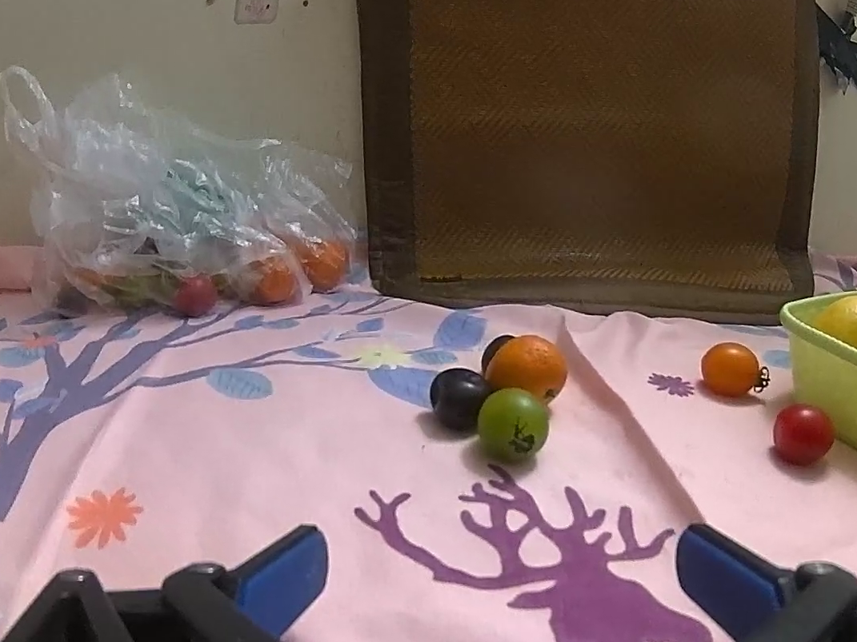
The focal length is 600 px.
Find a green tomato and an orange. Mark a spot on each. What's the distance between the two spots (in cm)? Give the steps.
Green tomato: pixel (510, 419), depth ≈ 22.7 cm
Orange: pixel (528, 361), depth ≈ 25.6 cm
Offset across the image ≈ 2.5 cm
Depth offset = 25.6 − 22.7 = 2.9 cm
Distance = √(offset across the image² + depth offset²) = √(2.5² + 2.9²) = 3.8 cm
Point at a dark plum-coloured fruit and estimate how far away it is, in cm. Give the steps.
Pixel: (457, 394)
Opposite edges: (444, 426), (468, 369)
Size in pixels = √((468 − 444)² + (426 − 369)²) = 62 px
Real size ≈ 2.6 cm
Distance from the camera = focal length × real size / size in pixels = 600 × 2.6 / 62 = 25.2 cm
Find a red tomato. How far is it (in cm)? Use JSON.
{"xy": [804, 430], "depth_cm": 24.4}
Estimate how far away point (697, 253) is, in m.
0.471
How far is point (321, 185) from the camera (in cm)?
41.2
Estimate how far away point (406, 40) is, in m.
0.370
